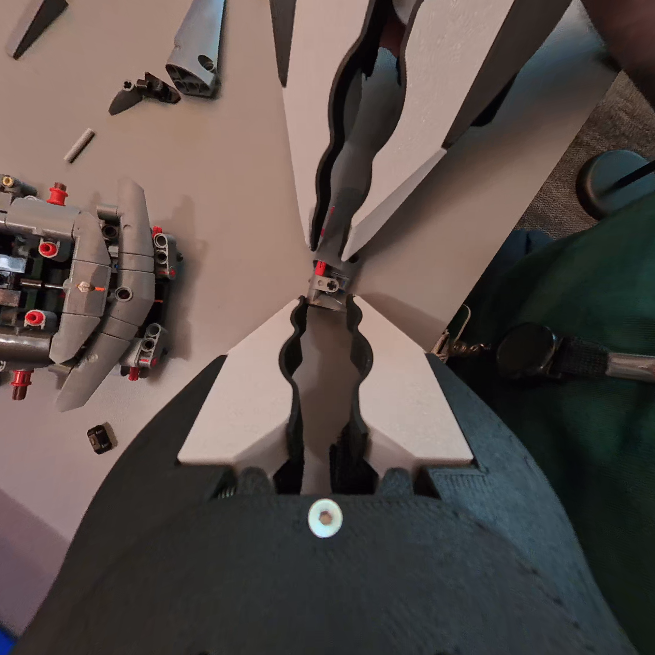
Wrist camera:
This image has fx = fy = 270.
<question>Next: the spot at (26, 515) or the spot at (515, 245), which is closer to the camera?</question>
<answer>spot at (26, 515)</answer>
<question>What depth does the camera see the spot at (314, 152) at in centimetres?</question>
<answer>11.2</answer>
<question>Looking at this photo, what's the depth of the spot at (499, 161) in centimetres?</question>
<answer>16.6</answer>
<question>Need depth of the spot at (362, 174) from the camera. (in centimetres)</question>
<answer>16.6</answer>
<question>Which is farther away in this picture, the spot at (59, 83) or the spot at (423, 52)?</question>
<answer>spot at (59, 83)</answer>
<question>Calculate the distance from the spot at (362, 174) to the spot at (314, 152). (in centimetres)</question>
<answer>6.3</answer>
